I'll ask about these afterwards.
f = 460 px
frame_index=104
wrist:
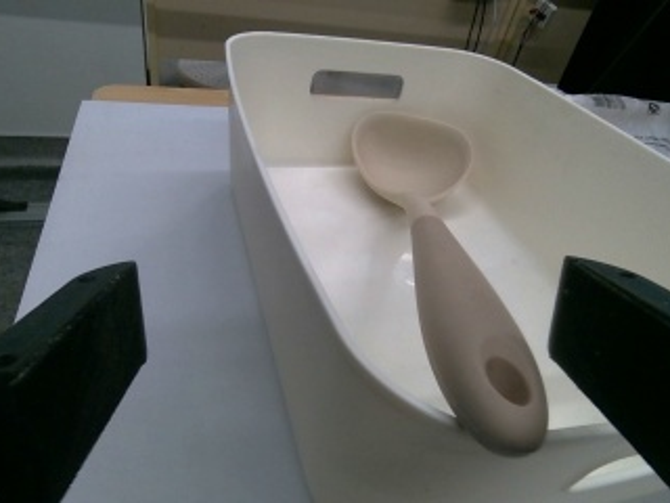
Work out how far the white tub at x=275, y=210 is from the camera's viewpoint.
142 mm

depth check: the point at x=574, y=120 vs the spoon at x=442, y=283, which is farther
the point at x=574, y=120

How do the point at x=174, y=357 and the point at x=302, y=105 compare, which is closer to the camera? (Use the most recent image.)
the point at x=174, y=357

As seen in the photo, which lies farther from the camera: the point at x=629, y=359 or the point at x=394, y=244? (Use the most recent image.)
the point at x=394, y=244

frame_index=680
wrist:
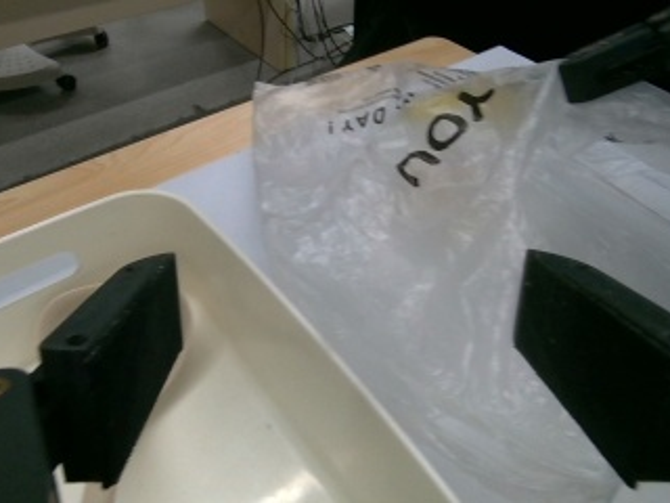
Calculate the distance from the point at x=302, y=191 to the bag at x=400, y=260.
107 mm

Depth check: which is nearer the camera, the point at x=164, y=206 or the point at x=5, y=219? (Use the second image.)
the point at x=164, y=206

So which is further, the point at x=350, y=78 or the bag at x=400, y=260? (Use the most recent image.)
the point at x=350, y=78

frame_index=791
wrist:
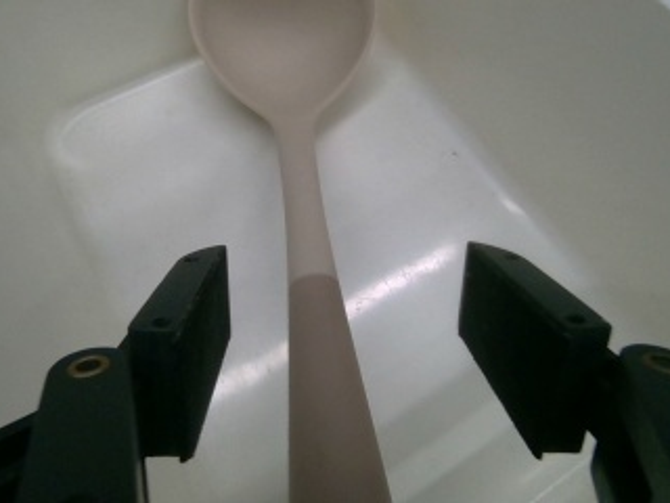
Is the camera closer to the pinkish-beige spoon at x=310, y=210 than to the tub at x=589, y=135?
yes

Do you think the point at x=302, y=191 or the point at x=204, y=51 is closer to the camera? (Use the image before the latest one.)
the point at x=302, y=191

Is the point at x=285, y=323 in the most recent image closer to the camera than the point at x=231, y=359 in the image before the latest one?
yes

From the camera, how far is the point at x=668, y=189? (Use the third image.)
161 mm

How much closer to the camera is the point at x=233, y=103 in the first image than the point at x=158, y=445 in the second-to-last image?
39 mm

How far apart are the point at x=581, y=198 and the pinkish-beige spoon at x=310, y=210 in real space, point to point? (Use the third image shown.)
118 mm

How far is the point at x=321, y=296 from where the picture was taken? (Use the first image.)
113 mm

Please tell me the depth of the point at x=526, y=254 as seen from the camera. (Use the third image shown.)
208 mm

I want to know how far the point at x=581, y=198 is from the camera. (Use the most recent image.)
191 mm

